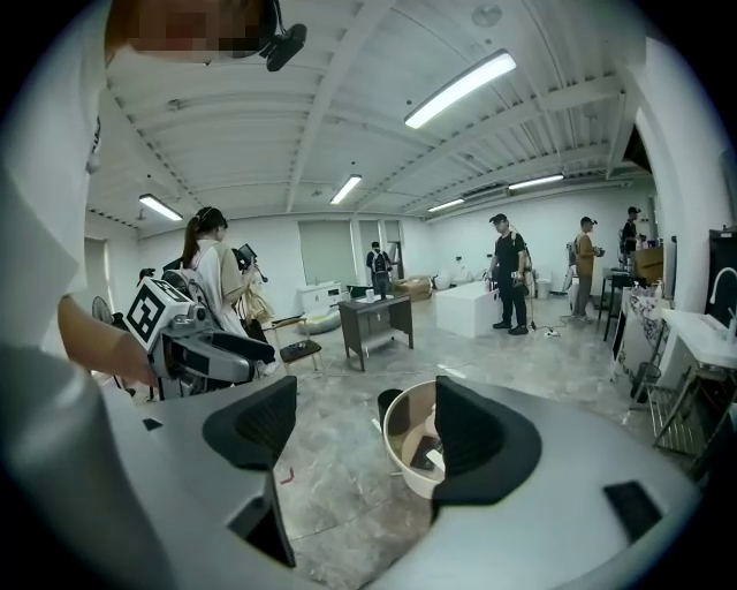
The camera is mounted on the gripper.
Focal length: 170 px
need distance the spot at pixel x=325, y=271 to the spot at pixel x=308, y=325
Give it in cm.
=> around 191.8 cm
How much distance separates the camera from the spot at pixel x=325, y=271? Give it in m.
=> around 4.725 m
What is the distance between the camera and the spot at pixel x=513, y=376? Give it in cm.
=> around 129.1 cm
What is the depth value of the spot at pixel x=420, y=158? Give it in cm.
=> around 251.6 cm
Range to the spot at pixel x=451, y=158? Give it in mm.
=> around 2514 mm
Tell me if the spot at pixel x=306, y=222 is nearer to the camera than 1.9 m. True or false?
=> false
